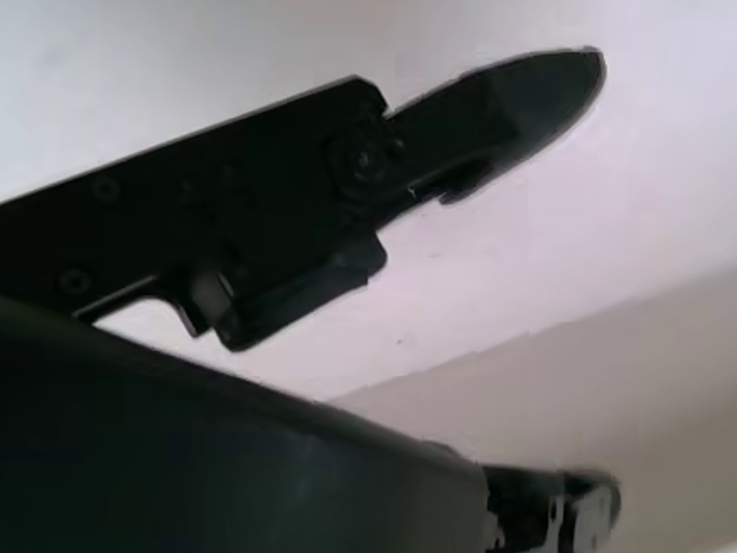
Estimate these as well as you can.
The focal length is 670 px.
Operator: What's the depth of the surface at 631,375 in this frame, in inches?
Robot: It's about 28.3 inches away.
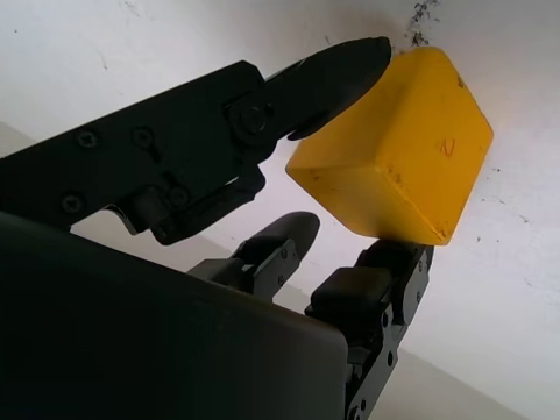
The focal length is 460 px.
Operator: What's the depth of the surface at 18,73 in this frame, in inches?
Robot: It's about 17.1 inches away.
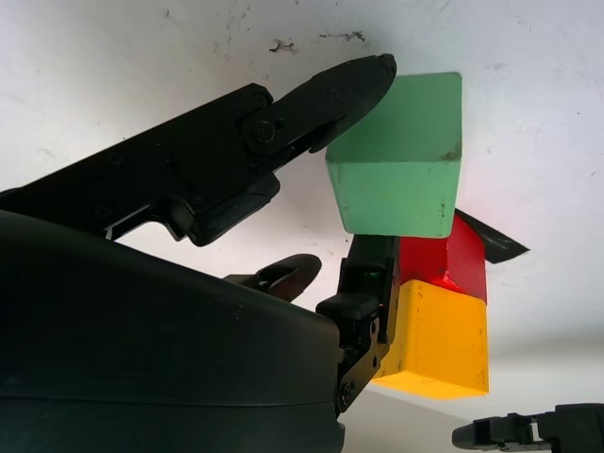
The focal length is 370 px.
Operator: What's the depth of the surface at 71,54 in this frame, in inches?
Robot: It's about 7.0 inches away.
